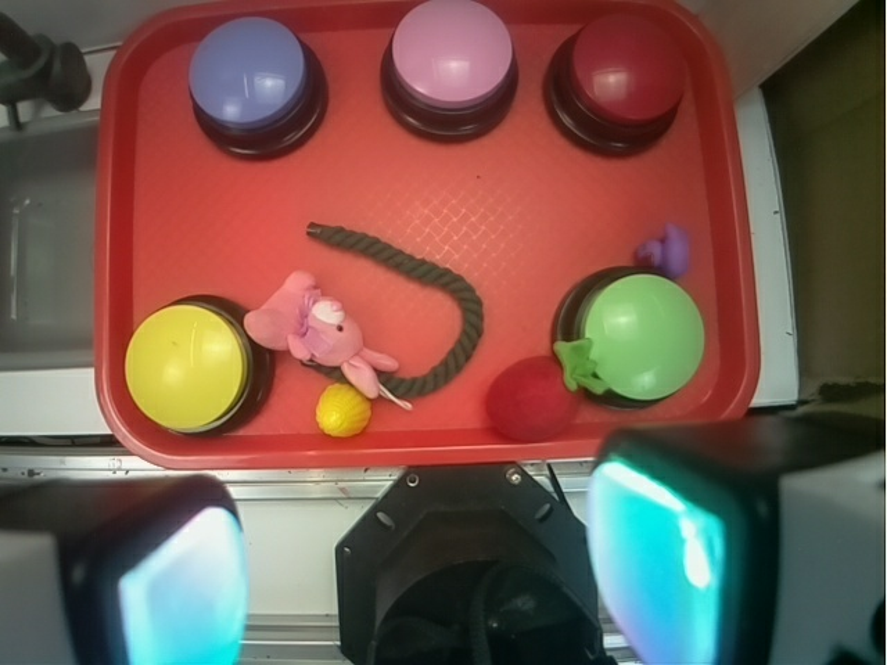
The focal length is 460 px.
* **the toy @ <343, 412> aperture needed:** 1.2 inches
